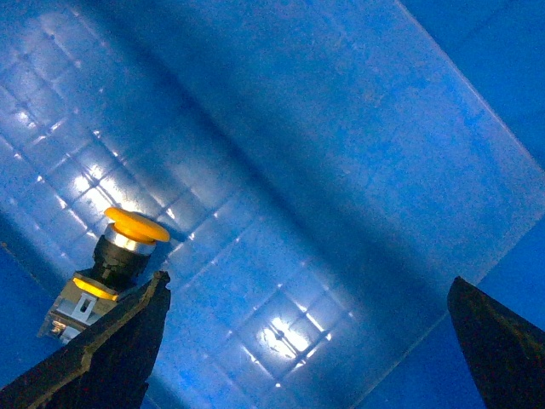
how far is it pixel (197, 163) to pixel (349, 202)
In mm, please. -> 102 mm
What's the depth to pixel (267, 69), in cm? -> 22.4 cm
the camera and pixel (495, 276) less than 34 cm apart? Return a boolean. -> True
